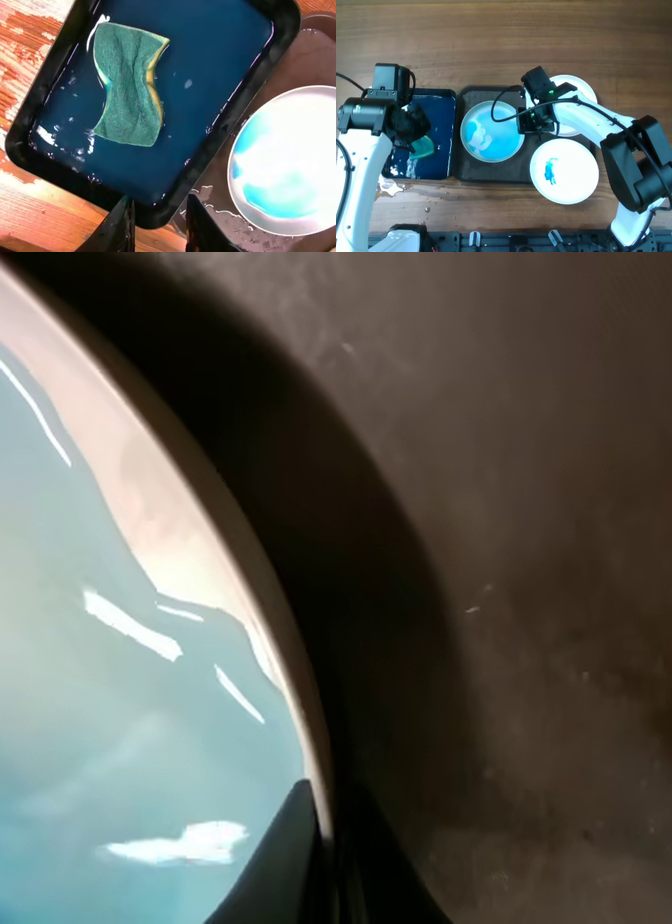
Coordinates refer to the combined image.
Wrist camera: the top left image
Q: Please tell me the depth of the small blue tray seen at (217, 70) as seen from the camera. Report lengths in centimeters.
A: about 25.0 centimetres
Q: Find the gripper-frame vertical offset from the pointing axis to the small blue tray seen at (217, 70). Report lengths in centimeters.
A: up: 1.8 centimetres
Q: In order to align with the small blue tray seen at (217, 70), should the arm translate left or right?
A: right
